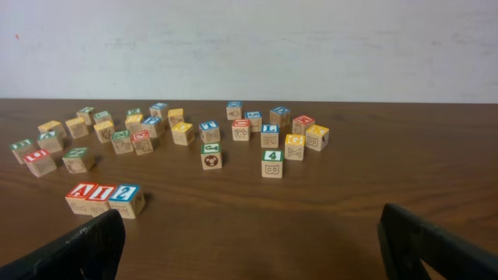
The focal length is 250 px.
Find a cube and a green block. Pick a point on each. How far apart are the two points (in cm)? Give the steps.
Cube: pixel (317, 132), depth ≈ 42.0 cm
Green block: pixel (78, 152), depth ≈ 40.3 cm
Difference across the image ≈ 38.8 cm
Depth difference = 42.0 − 40.3 = 1.7 cm
Total distance = √(difference across the image² + depth difference²) = √(38.8² + 1.7²) = 38.8 cm
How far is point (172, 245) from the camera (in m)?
0.284
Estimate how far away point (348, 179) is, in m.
0.367
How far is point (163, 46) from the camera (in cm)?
59.1
